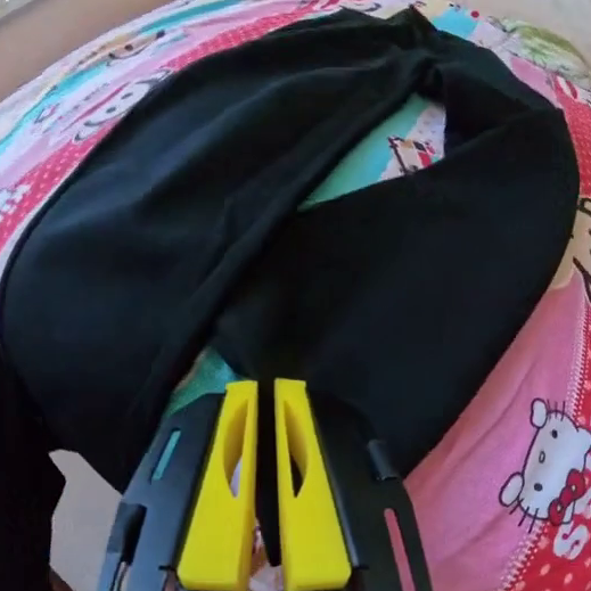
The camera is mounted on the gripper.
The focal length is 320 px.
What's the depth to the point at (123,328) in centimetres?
Depth: 20.6 centimeters.
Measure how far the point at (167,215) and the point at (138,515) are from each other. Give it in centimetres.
Best guess: 23.3 centimeters.
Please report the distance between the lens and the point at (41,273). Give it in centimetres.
The point at (41,273) sits about 23.5 centimeters away.
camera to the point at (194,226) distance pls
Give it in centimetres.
Looks like 24.3 centimeters.
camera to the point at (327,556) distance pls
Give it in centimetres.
The depth is 5.1 centimeters.
